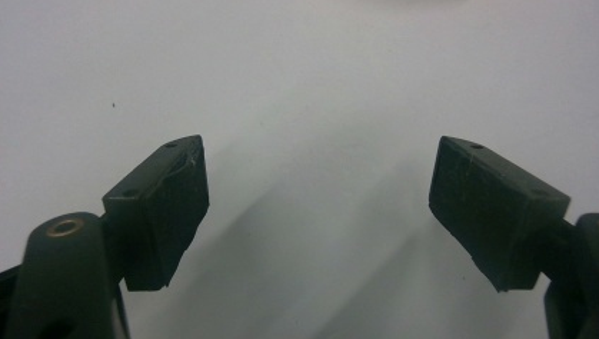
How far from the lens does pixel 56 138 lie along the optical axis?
139mm

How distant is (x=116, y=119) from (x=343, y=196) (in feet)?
0.359

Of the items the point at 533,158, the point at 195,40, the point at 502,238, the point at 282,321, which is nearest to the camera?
the point at 502,238

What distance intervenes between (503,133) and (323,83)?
0.081m

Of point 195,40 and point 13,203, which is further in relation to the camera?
point 195,40

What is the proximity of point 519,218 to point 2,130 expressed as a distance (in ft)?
0.660

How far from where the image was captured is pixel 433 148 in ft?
0.421

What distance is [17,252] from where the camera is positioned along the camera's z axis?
118mm

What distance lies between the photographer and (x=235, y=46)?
0.162m

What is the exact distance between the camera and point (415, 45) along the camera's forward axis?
15.6 centimetres

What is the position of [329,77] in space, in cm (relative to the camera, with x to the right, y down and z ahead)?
(1.4, -4.4, 14.9)

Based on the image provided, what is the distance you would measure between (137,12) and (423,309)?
207mm

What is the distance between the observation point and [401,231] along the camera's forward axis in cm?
11.3

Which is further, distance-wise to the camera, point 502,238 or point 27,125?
point 27,125

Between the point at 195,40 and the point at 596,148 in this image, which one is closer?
the point at 596,148

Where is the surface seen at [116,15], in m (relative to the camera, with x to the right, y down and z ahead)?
(-0.106, -0.089, 0.178)

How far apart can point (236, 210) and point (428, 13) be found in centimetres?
14.5

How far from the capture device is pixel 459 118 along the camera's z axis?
135 mm

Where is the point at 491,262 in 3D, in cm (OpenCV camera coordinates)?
(4.7, 2.3, 7.5)

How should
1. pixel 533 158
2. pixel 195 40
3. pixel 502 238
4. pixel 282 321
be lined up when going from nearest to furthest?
1. pixel 502 238
2. pixel 282 321
3. pixel 533 158
4. pixel 195 40

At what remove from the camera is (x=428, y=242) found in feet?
0.363

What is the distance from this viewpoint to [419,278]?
0.105 metres

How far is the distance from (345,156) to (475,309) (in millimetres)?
70
